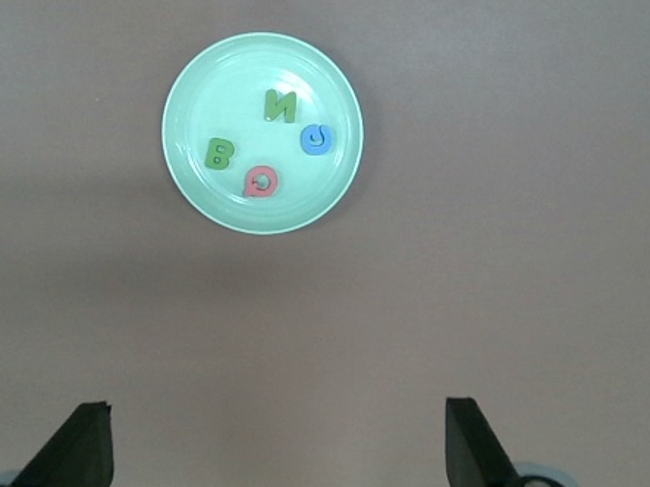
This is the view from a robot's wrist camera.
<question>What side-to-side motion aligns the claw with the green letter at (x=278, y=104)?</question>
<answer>left: 0.9 in</answer>
